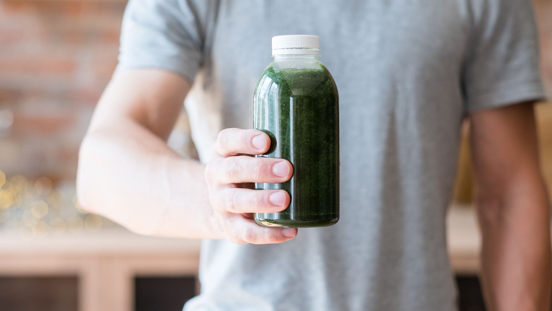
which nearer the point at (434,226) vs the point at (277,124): The point at (277,124).
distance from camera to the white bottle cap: 0.743m.
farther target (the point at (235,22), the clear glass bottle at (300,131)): The point at (235,22).
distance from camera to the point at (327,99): 0.757m.
